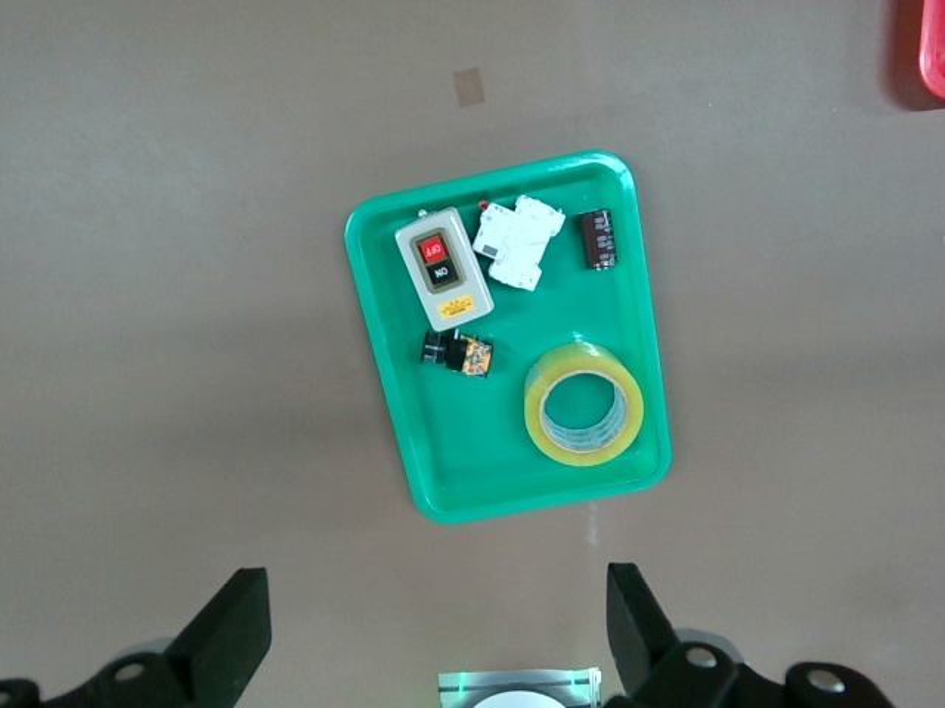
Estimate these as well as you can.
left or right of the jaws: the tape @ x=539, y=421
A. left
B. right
B. right

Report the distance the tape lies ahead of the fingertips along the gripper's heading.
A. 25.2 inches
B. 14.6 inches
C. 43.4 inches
B. 14.6 inches

